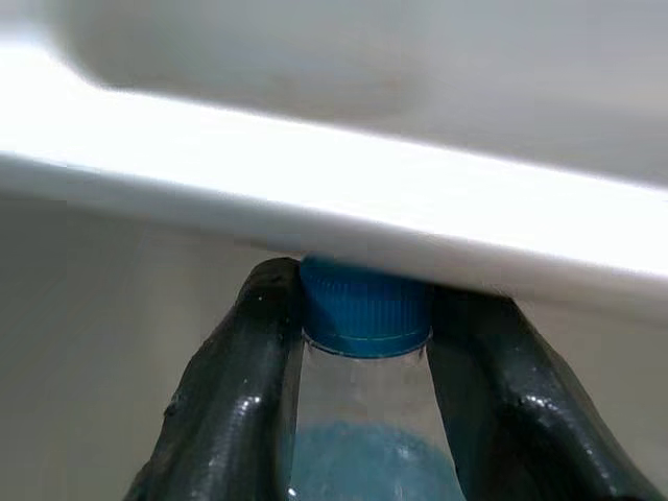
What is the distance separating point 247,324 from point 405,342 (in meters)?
0.03

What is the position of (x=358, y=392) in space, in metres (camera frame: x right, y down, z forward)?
(0.005, 0.031, 0.087)

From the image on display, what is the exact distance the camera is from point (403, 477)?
0.10 meters

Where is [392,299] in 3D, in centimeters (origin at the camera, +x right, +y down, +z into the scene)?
(1.1, 1.0, 7.8)

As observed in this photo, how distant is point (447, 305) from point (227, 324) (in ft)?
0.13

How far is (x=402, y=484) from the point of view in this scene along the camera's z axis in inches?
3.80

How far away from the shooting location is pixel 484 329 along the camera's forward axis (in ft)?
0.22

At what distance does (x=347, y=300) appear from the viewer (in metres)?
0.08

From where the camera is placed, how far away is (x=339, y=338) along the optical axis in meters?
0.08

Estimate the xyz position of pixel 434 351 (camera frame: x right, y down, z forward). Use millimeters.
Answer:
(21, 22, 85)

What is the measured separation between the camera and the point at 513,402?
0.06 m

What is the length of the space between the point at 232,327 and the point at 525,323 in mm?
47

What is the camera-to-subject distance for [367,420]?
0.09 meters

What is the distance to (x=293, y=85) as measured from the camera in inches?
4.81

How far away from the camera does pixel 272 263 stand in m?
0.09

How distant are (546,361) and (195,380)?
0.05m
